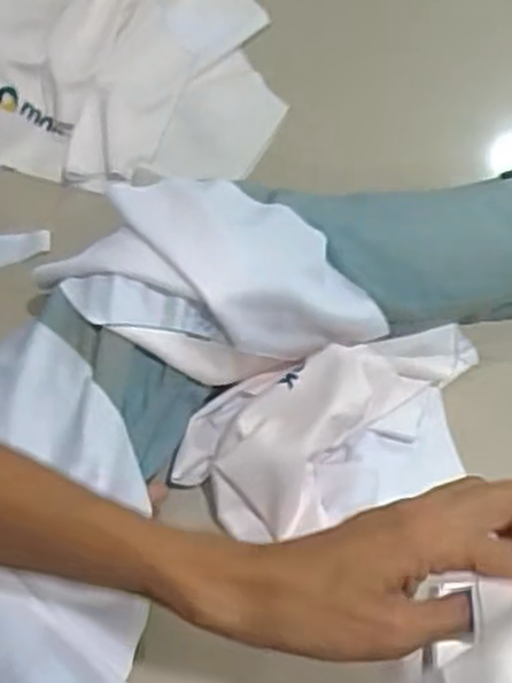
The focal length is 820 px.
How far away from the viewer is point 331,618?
321 millimetres

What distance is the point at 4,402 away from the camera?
52.5 centimetres

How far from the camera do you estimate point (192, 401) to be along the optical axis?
0.568 m

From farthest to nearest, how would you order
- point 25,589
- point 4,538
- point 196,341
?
1. point 196,341
2. point 25,589
3. point 4,538

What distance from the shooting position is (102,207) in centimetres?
69.2

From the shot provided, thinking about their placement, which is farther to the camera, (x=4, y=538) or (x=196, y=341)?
(x=196, y=341)

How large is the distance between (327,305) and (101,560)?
0.269 m

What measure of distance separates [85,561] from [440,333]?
0.359 metres

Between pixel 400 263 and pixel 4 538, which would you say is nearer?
pixel 4 538

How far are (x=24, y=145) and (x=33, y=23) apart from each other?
0.102m

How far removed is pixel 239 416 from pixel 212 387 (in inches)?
1.32

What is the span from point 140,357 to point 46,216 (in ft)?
0.743

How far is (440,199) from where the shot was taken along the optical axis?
0.620 meters

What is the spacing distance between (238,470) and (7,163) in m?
0.368

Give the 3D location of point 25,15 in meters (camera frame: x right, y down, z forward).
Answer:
(-0.196, -0.275, 0.730)

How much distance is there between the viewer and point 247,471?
0.538 metres

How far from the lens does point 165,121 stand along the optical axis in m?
0.724

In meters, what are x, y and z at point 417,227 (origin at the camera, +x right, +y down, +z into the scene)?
(0.116, -0.079, 0.595)

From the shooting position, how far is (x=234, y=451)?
54.8 centimetres

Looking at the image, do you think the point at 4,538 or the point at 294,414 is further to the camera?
the point at 294,414

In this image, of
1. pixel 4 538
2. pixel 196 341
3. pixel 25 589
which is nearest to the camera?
pixel 4 538

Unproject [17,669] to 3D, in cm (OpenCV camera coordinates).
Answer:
(-13.2, 18.2, 44.0)

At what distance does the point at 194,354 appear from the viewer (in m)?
0.544
